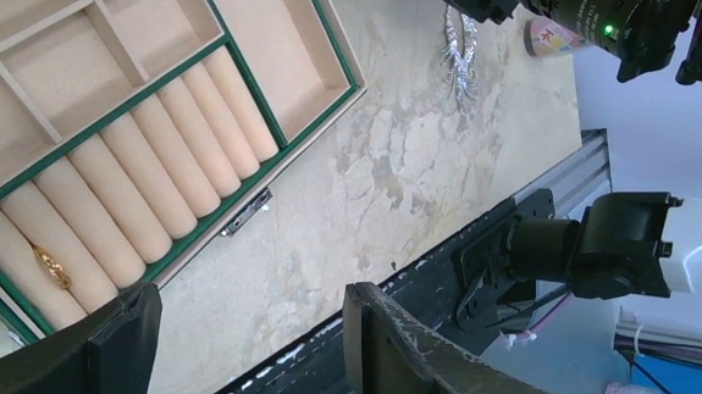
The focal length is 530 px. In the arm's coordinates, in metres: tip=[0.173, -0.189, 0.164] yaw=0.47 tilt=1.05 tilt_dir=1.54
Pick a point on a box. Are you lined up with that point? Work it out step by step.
Box: pixel (67, 68)
Spot straight below the gripper: (117, 269)
Gap right in the picture ~ -0.019 m
Gap up in the picture ~ 0.086 m
Picture right, in the arm's axes = (cos(yaw), sin(yaw)) = (cos(0.47), sin(0.47)) = (0.892, 0.453)
Picture up, in the arm's axes = (-sin(yaw), cos(yaw)) = (-0.453, 0.892)
Move = gap right * picture right + gap up * picture up = -0.019 * (0.892, 0.453) + 0.086 * (-0.453, 0.892) = (-0.056, 0.068) m
Goal = tip + move = (0.173, -0.189) + (-0.056, 0.068) = (0.117, -0.121) m
Distance to move = sqrt((-0.056)**2 + 0.068**2) = 0.088 m
Lined up (within 0.02 m)? 0.088 >= 0.02, so no
